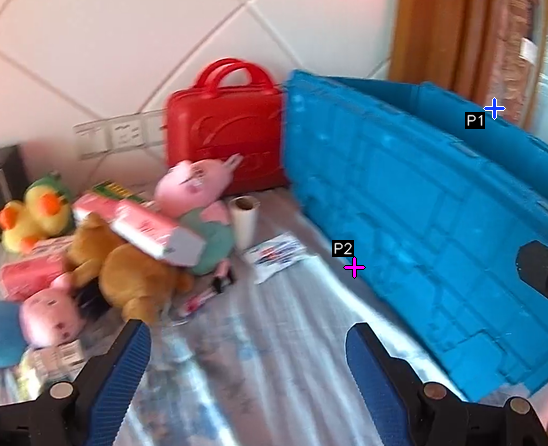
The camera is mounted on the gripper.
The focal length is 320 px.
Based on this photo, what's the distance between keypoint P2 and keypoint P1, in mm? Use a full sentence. As the crow flies, keypoint P2 to keypoint P1 is 1012 mm.
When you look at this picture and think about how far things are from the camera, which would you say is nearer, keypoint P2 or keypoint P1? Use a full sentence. Keypoint P2 and keypoint P1 differ in depth, and the closer of them is keypoint P2.
